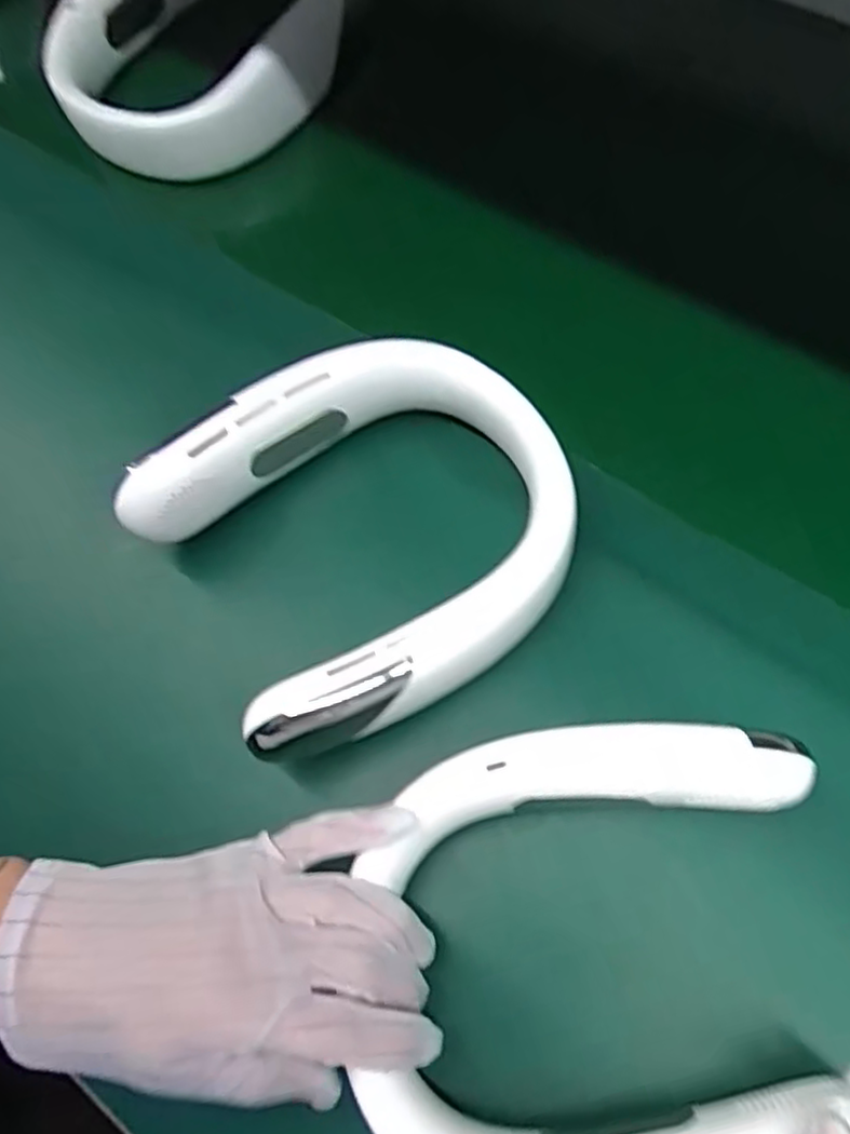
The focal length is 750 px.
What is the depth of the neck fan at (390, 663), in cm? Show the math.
Opposite edges: (243, 717), (576, 522)
Real size: about 19.4 cm
Size in the image = sqrt((576 - 243)^2 + (717 - 522)^2) = 386 px
Depth = focal length * real size / size in the image = 750 * 19.4 / 386 = 37.7 cm
